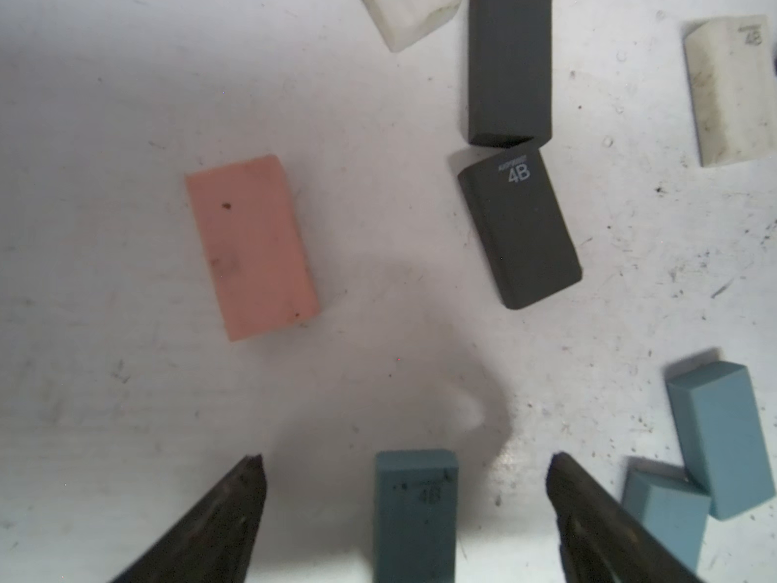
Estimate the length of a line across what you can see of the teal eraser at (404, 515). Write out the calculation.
Real span ≈ 2.4 cm
Edge pixels: (374, 515), (456, 517)
Apparent span = √((456 − 374)² + (517 − 515)²) = 82 px
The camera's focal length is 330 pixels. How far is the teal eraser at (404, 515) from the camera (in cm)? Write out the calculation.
Distance = focal length × real span ÷ apparent span = 330 × 2.4 ÷ 82 = 9.7 cm
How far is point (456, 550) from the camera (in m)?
0.098
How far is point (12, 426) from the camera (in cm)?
9.0
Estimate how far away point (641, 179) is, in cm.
11.4
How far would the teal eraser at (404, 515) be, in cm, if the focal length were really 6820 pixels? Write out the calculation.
Distance = focal length × real span ÷ apparent span = 6820 × 2.4 ÷ 82 = 199.6 cm
